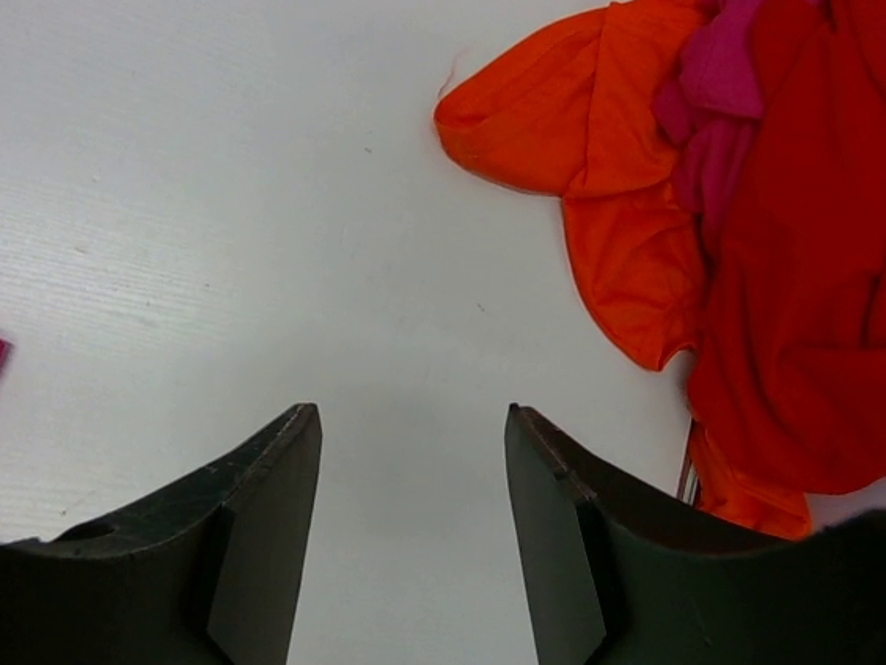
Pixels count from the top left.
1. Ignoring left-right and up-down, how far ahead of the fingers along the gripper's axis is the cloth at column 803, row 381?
13.6 centimetres
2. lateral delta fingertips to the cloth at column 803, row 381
Right by 23.3 centimetres
